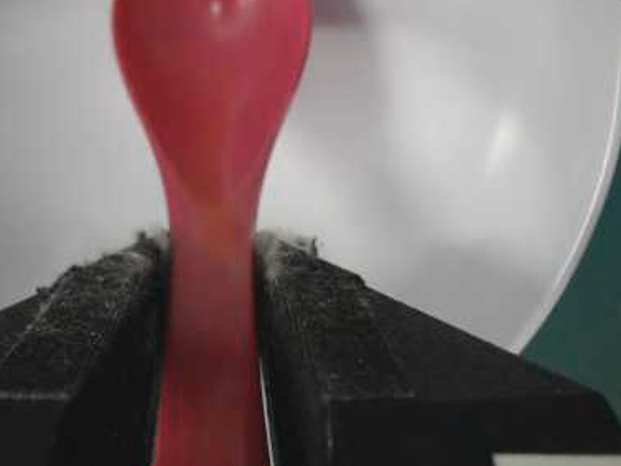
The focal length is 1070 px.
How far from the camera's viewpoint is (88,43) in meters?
0.228

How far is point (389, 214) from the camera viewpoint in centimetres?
22.0

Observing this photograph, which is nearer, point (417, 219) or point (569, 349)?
point (417, 219)

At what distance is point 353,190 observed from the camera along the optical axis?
227 millimetres

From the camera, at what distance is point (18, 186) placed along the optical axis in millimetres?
226

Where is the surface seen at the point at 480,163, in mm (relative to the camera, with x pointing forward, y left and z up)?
(203, -32, 13)

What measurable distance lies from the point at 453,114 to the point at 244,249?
6.7 cm

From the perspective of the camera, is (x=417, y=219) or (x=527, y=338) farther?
(x=417, y=219)

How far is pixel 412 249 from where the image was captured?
0.213 metres

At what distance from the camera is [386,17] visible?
223 millimetres

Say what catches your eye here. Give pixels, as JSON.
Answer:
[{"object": "glossy pink-red soup spoon", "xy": [211, 51]}]

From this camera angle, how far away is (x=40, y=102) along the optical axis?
22.8cm

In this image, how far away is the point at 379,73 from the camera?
0.225 m

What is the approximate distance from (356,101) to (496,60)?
0.120 feet

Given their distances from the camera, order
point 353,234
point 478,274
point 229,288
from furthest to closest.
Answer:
point 353,234 → point 478,274 → point 229,288

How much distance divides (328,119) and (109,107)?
0.156 feet

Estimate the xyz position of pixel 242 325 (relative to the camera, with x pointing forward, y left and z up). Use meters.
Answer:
(0.158, 0.010, -0.014)
